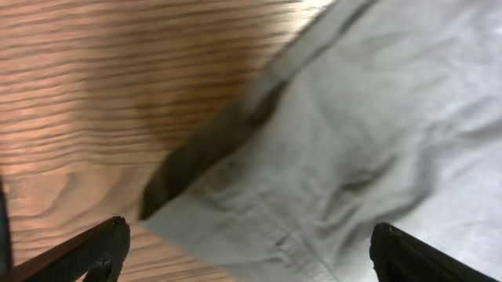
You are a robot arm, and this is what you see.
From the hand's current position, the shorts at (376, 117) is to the right.
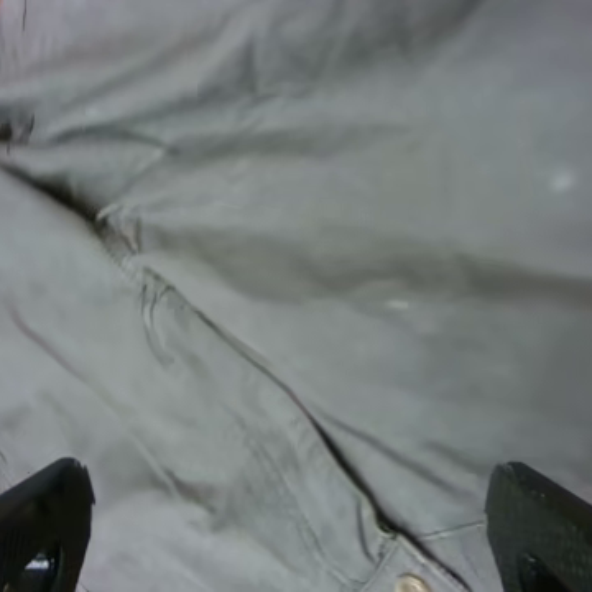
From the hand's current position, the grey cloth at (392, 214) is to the right.
